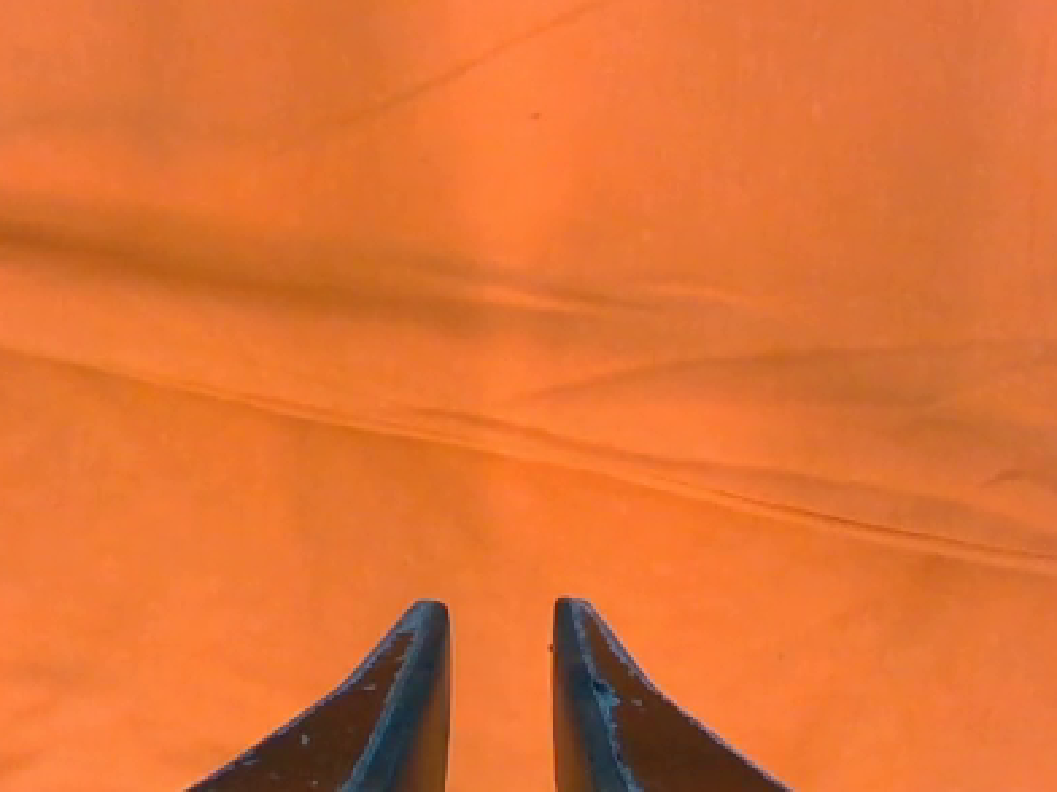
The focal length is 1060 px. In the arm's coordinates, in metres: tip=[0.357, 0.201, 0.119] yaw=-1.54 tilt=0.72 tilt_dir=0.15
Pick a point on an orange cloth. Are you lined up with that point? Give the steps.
Orange cloth: pixel (319, 238)
Spot straight below the gripper: (545, 497)
Gap right in the picture ≈ -0.051 m
Gap up in the picture ≈ 0.059 m
Picture right, in the arm's axes = (cos(yaw), sin(yaw)) = (cos(-1.54), sin(-1.54)) = (0.031, -1.000)
Picture up, in the arm's axes = (-sin(yaw), cos(yaw)) = (1.000, 0.031)
Move = gap right × picture right + gap up × picture up = -0.051 × (0.031, -1.000) + 0.059 × (1.000, 0.031) = (0.057, 0.053) m
Target = tip + move = (0.357, 0.201) + (0.057, 0.053) = (0.414, 0.254) m
Distance to move = √(0.057² + 0.053²) = 0.078 m
Lined up (within 0.02 m)? 0.078 ≥ 0.02, so no
